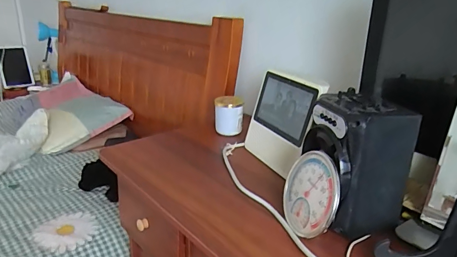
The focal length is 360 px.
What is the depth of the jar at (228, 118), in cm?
89.7
